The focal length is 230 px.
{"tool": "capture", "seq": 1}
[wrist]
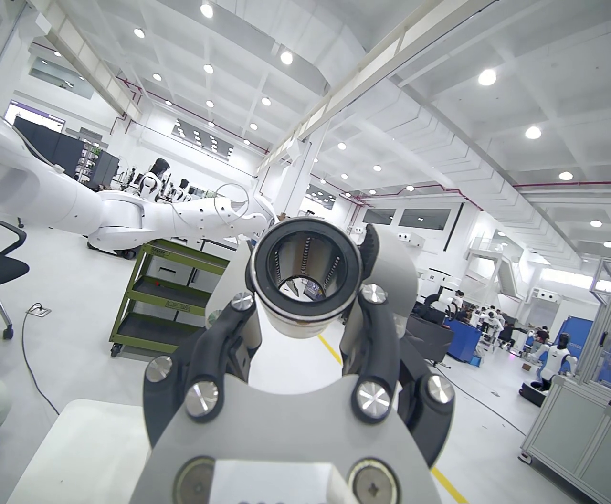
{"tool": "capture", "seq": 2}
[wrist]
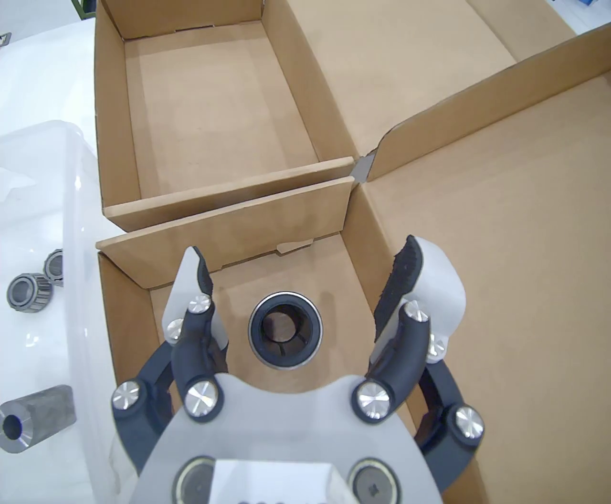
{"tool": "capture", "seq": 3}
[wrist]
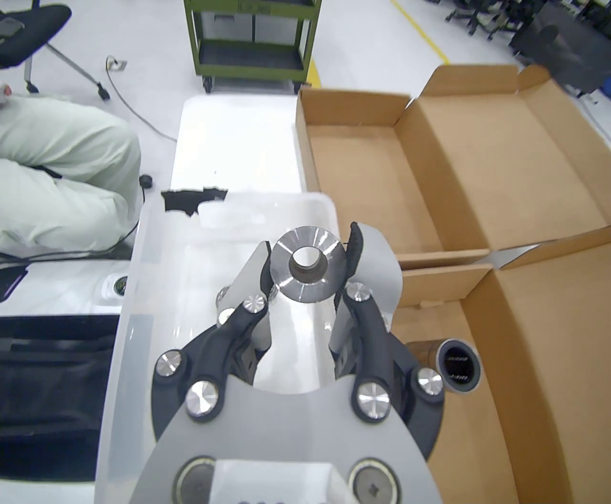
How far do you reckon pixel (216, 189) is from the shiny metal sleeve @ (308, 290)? 0.17 metres
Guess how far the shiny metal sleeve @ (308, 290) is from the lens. 0.11 metres
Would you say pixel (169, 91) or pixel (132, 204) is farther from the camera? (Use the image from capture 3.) pixel (169, 91)
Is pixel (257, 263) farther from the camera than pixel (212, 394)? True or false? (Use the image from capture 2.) true
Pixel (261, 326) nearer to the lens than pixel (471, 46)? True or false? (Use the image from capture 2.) true
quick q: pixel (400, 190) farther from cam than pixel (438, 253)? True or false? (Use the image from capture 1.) true
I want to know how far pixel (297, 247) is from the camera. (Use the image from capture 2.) 0.23 metres
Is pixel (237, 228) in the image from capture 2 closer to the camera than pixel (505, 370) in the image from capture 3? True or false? true
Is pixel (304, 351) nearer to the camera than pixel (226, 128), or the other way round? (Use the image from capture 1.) pixel (304, 351)
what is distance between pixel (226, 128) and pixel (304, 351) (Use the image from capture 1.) 7.79 metres
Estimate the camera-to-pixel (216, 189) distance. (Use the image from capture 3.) 0.23 metres
